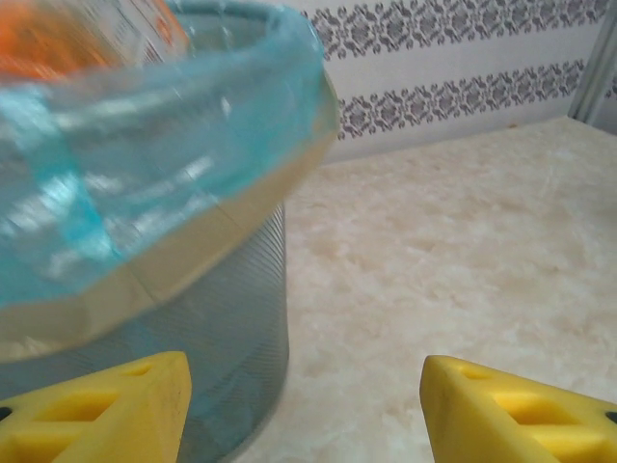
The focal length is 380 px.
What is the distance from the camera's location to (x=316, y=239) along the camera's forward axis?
50.1 cm

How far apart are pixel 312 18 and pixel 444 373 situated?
565 mm

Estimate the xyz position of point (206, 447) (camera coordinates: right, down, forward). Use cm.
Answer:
(-7.0, 15.5, 27.4)

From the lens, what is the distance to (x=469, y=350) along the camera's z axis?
0.357m

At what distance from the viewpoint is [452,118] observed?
711mm

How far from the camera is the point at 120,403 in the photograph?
0.217 feet

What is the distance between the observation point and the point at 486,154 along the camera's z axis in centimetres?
66.2

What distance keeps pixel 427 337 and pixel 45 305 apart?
336 mm

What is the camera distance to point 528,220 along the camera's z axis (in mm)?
510

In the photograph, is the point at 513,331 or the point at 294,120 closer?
the point at 294,120

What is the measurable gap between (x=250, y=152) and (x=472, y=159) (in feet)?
1.977

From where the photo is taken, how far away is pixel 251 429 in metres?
0.298

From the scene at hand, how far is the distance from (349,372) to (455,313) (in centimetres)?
13.3

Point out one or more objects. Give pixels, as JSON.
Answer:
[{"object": "bin", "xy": [227, 318]}]

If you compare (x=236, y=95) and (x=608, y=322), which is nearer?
(x=236, y=95)

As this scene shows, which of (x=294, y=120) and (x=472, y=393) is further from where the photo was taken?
(x=294, y=120)

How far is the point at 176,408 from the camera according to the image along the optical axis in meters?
0.086

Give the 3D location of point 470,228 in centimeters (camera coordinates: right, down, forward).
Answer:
(22.5, -0.9, 50.3)
